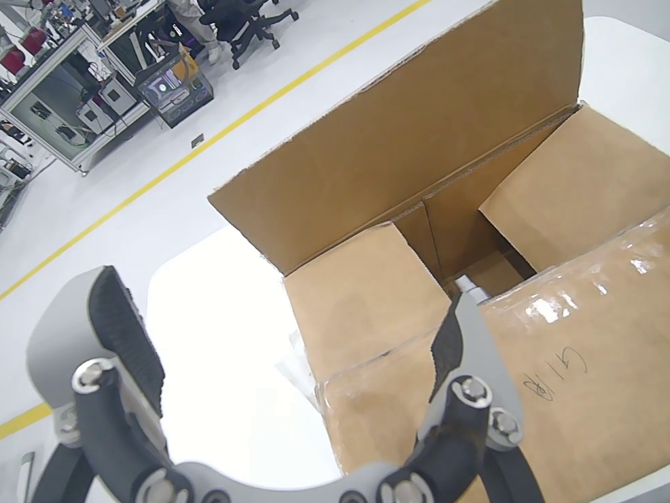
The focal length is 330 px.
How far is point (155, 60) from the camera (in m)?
2.597
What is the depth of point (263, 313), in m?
0.527
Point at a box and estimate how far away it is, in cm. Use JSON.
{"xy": [473, 146], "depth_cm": 27.1}
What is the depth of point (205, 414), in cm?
48.5
